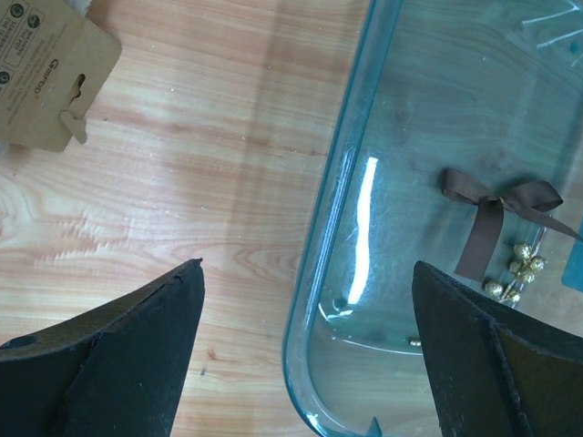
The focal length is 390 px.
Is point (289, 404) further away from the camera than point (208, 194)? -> yes
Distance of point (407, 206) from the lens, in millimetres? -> ~299 mm
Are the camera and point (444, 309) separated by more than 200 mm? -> no
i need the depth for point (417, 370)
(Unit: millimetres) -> ~335 mm
